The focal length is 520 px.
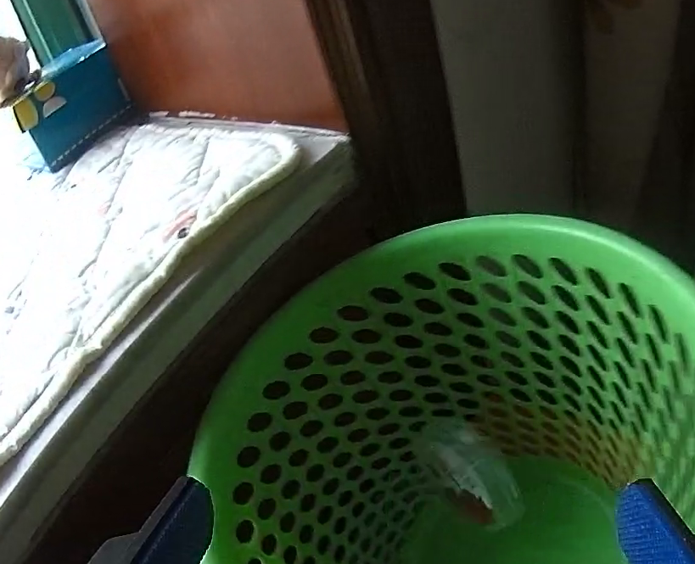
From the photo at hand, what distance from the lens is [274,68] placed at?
1.037 ft

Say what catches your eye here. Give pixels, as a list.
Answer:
- green mesh wastebasket [479, 487]

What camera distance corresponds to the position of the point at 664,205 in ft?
1.87

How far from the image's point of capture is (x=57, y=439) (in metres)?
0.22

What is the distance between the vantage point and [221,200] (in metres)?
0.29

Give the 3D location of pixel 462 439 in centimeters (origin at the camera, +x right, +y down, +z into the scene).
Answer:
(8.9, 12.3, 38.9)

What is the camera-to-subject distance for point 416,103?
0.33 meters

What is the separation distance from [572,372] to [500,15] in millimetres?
294

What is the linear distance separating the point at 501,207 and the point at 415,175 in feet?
0.51

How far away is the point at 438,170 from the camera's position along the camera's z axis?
0.38 meters

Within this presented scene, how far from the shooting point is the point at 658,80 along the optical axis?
1.462 ft

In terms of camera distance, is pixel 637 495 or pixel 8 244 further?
pixel 8 244

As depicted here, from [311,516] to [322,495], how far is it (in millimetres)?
21

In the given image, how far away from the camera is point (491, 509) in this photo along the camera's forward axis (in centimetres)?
37.6

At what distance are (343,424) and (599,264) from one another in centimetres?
19.6

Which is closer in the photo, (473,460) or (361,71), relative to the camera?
(361,71)

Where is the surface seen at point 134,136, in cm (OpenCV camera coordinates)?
(-19.7, -13.5, 44.1)

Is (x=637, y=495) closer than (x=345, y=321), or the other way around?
(x=637, y=495)
